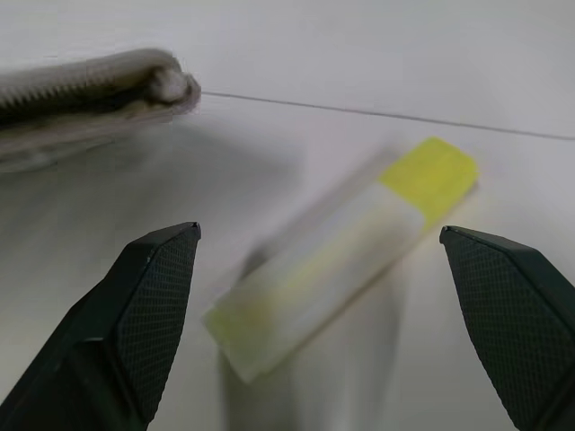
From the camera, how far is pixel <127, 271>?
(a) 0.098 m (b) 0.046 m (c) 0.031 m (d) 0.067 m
d
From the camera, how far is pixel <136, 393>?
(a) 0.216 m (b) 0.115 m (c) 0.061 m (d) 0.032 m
c
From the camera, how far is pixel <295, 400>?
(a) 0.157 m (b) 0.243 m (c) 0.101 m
c
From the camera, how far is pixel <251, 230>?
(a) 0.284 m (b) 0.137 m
b
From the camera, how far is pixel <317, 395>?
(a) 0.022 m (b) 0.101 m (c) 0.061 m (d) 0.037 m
b
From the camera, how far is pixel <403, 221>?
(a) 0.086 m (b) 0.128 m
b
